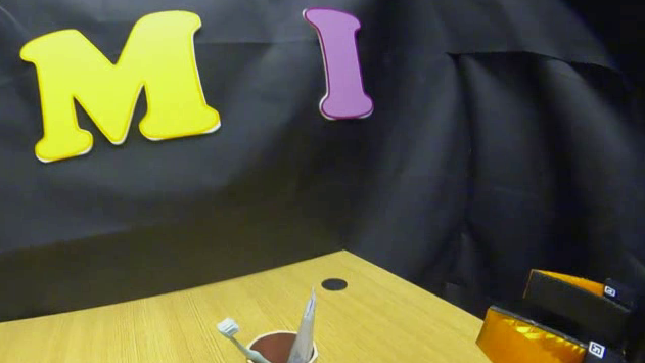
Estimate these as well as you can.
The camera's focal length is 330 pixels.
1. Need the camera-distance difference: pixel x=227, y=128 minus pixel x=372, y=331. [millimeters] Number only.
123
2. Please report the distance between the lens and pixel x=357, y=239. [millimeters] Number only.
819
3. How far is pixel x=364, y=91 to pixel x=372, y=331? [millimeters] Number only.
585
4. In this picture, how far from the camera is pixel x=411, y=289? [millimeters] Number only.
617
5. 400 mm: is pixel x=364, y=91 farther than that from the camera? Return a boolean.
true
